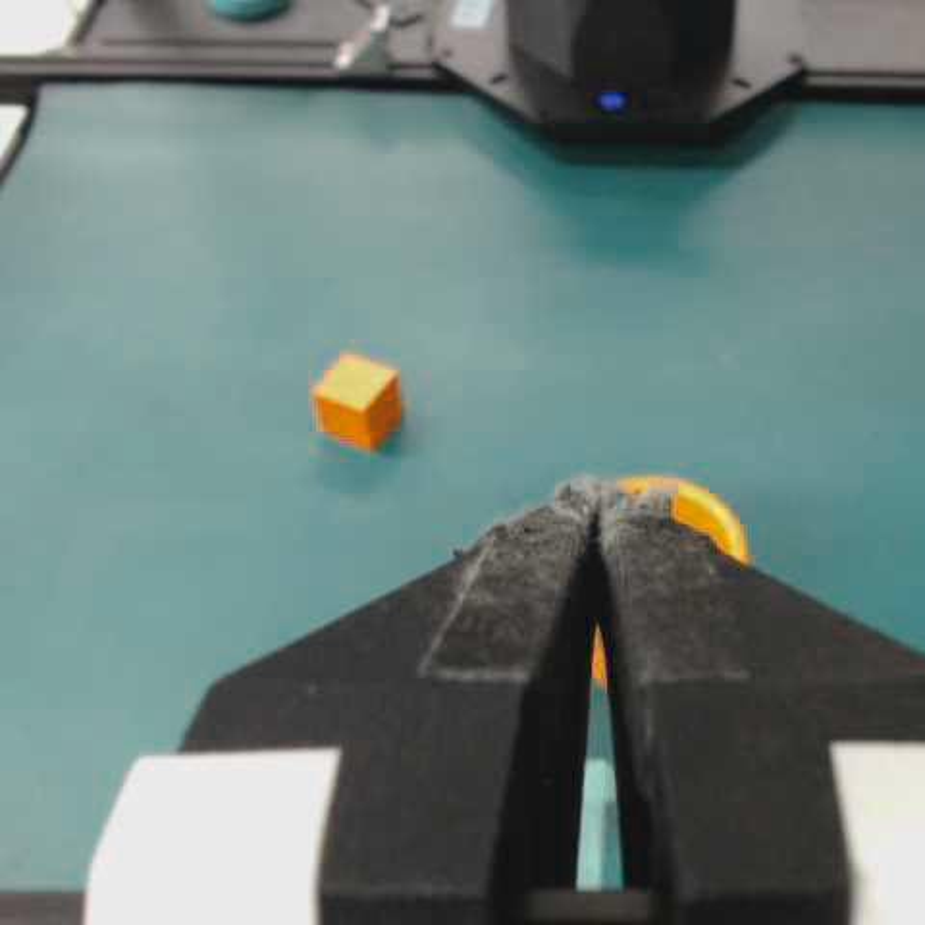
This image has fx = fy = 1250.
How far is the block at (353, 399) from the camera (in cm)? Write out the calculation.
True size ~ 3.8 cm
Endpoints: (317, 383), (402, 420)
Apparent size = sqrt((402 - 317)**2 + (420 - 383)**2) = 93 px
Depth = focal length * true size / apparent size = 1250 * 3.8 / 93 = 51.1 cm
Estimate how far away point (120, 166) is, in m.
0.62
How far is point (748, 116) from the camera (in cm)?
65.1
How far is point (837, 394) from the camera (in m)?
0.53
